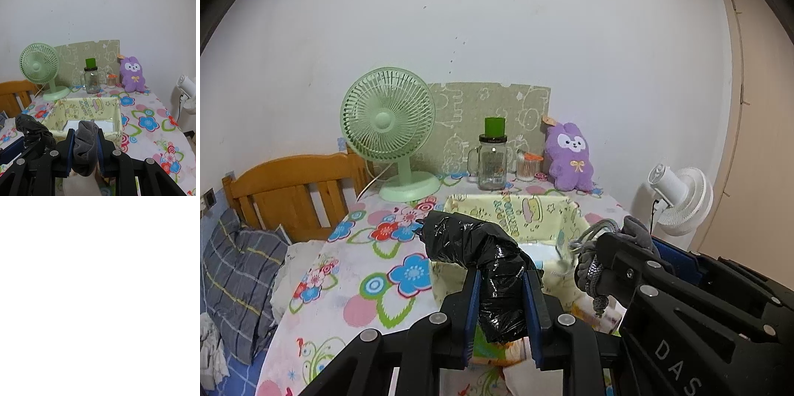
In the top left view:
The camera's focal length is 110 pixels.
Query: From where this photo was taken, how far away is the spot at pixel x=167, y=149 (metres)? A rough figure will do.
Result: 0.25 metres
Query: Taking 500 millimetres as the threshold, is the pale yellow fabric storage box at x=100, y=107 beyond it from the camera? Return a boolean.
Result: False
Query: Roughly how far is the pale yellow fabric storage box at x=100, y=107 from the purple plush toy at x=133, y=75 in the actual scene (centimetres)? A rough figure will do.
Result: 32 centimetres
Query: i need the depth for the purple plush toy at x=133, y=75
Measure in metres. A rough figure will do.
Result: 0.57 metres
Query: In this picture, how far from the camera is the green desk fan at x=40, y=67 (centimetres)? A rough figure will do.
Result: 44 centimetres
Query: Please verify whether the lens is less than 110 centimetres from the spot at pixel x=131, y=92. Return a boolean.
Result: True
